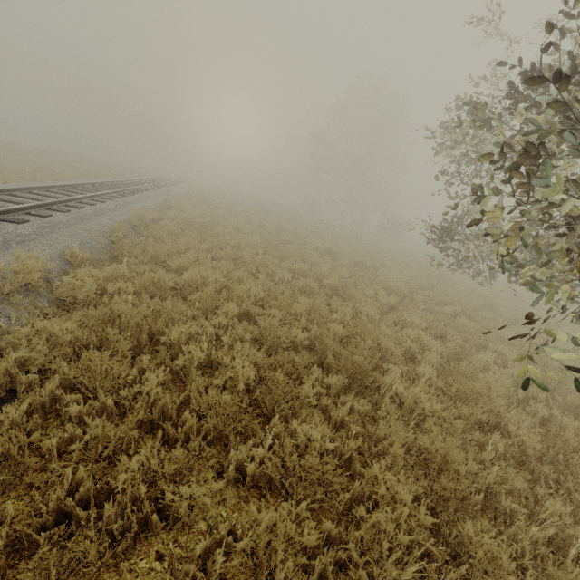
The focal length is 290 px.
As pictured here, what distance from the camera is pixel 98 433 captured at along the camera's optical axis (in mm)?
2758

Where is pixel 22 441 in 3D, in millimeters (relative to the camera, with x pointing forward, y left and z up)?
(2338, 2159, -1224)

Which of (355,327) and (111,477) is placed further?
(355,327)

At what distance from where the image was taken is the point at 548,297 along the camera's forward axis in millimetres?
3367

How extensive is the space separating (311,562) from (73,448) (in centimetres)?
230

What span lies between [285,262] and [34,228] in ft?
23.5

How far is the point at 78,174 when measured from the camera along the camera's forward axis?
21234 mm

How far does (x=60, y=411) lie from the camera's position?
3.30 metres

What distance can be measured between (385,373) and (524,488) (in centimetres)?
232

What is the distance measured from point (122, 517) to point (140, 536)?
24 cm

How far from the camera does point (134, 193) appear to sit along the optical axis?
16.6m

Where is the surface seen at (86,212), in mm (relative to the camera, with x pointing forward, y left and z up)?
(9711, 6813, 2595)

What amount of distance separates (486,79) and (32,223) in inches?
498

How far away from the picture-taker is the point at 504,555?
7.62 ft

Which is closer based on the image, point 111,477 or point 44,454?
point 111,477

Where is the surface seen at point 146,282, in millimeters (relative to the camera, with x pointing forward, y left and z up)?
(6043, 2993, 161)

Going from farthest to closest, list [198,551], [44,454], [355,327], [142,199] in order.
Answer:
[142,199] > [355,327] > [44,454] > [198,551]

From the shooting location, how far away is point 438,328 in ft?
25.4

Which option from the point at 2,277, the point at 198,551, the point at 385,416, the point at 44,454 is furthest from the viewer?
the point at 2,277

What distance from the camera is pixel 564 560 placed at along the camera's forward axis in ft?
9.55

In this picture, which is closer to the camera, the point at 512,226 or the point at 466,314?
the point at 512,226

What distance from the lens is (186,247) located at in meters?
8.97

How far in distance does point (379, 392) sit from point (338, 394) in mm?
813
